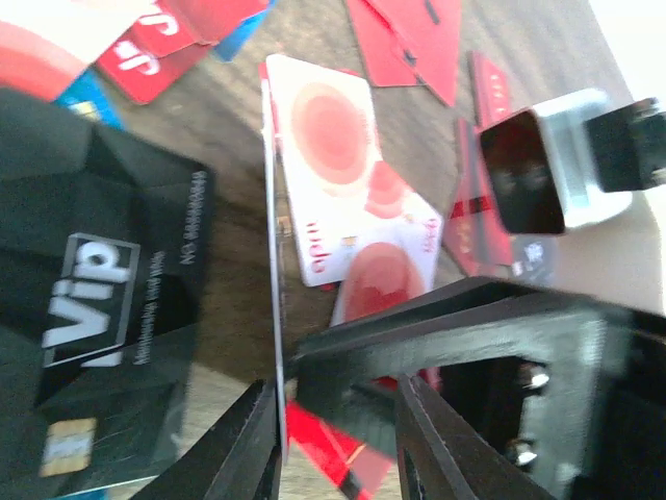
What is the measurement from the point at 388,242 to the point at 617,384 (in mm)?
97

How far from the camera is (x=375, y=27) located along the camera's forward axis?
194mm

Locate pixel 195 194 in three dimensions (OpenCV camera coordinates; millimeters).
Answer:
(-41, -17, 118)

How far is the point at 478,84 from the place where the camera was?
264mm

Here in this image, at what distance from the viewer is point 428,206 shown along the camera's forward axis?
0.205 m

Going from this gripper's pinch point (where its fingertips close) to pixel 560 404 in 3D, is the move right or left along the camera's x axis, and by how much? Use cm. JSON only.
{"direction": "right", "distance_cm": 5.7}

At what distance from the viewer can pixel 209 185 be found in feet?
0.404

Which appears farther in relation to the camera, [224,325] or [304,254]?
[304,254]

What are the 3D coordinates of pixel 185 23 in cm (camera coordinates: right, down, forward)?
(-4.6, -6.9, 12.2)

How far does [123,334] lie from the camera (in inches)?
3.93

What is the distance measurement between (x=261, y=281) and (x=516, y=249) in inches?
7.88

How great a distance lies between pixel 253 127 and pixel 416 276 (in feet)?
0.325

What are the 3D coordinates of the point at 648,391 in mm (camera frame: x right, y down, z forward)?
(81, 36, 105)

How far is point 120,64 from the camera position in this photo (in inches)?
4.26

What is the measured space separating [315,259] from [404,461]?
79mm

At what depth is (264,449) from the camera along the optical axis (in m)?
0.077

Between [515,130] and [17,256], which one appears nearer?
[17,256]

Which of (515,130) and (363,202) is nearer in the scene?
(515,130)

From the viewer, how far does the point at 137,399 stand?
102mm

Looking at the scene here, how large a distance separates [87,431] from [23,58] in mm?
87

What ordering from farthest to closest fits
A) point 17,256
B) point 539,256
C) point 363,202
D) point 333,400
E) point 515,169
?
1. point 539,256
2. point 363,202
3. point 515,169
4. point 333,400
5. point 17,256

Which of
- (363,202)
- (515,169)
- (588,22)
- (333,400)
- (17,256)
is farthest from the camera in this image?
(588,22)

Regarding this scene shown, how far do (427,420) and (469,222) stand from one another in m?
0.179

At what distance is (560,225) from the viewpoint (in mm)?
127

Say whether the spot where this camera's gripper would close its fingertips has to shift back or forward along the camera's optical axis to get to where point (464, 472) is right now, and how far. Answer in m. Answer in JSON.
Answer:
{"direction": "back", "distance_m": 0.041}

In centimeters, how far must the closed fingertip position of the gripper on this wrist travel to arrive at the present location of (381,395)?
3.7

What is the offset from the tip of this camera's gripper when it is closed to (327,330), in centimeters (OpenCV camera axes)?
(-0.4, -0.9, 4.0)
